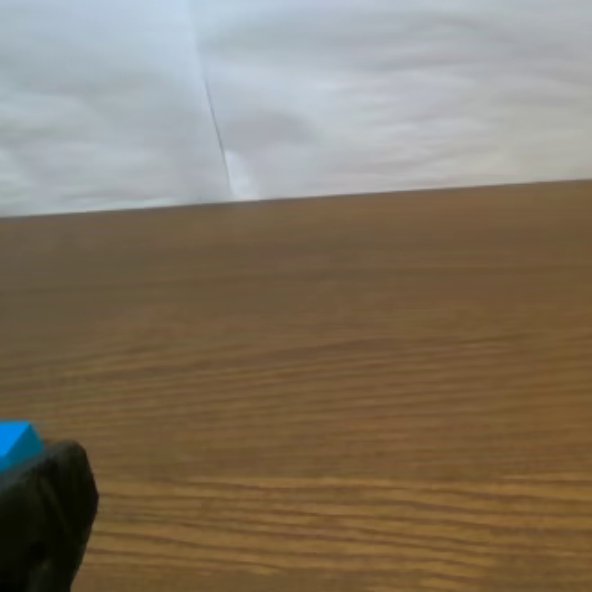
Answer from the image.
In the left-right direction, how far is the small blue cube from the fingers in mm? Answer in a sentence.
The off-center distance of the small blue cube from the gripper centerline is 211 mm left.

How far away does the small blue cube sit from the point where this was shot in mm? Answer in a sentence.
The small blue cube lies at roughly 334 mm from the camera.

